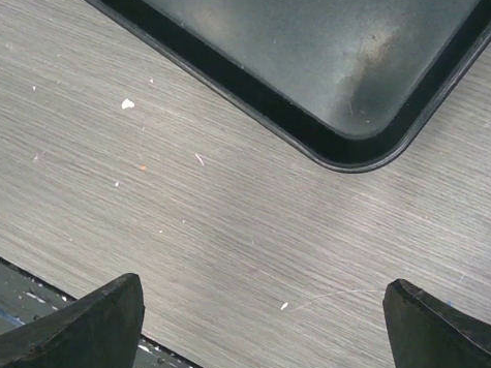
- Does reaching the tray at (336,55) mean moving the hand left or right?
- right
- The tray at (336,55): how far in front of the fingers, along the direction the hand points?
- 16.4 centimetres
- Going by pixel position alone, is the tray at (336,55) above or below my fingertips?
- above
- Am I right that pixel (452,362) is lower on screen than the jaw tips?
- yes
